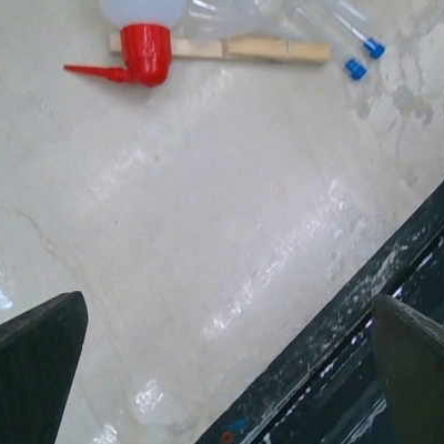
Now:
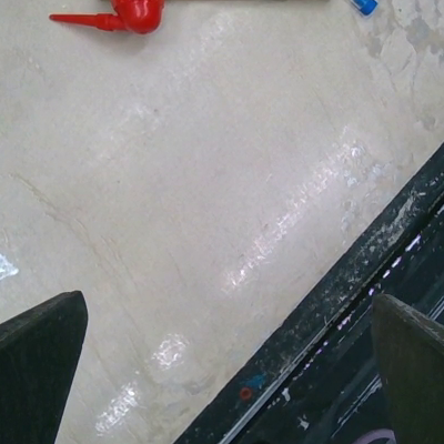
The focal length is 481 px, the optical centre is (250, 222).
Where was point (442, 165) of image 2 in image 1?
[424, 222]
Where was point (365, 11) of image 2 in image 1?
[355, 77]
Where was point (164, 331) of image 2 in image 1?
[151, 370]
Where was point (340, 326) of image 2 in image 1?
[322, 374]
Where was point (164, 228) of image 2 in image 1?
[157, 269]
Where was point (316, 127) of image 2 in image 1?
[307, 180]
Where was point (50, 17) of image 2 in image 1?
[64, 67]
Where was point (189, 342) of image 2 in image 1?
[174, 383]
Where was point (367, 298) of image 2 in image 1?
[350, 346]
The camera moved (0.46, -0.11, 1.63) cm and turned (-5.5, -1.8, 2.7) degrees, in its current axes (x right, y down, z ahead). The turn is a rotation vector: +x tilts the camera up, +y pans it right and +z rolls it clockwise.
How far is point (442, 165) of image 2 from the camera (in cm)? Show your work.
In image 1: (424, 222)
Lens distortion: small
With the camera's turn undone = (424, 222) rotated by (5.5, 1.8, -2.7) degrees = (441, 167)
Shift in y = 167 - 165 = 2 px, too small to triangulate
Estimated depth ≈ 42.5 cm
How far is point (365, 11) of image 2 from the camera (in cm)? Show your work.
In image 1: (355, 77)
Lens distortion: small
With the camera's turn undone = (355, 77) rotated by (5.5, 1.8, -2.7) degrees = (367, 18)
Shift in y = 18 - 11 = 7 px, too small to triangulate
Estimated depth ≈ 38.3 cm
